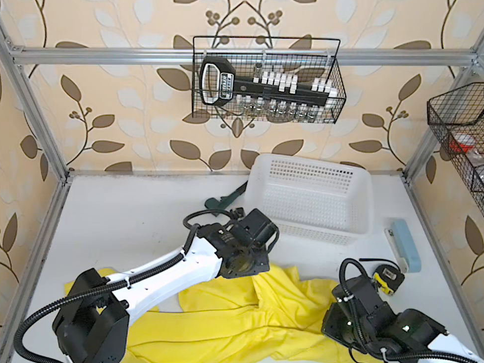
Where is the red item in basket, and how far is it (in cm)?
(459, 143), 82.6 cm
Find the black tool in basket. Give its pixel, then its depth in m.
(219, 81), 0.862 m
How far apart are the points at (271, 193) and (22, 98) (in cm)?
78.0
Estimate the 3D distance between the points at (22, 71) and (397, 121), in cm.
108.0
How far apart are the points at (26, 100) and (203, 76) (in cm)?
53.0
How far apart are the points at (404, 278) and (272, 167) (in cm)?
49.1
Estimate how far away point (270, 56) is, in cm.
91.9
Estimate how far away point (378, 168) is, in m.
1.251
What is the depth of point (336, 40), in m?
0.886
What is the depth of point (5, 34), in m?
0.901
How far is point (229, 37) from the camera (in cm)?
91.0
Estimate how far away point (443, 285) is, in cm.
97.7
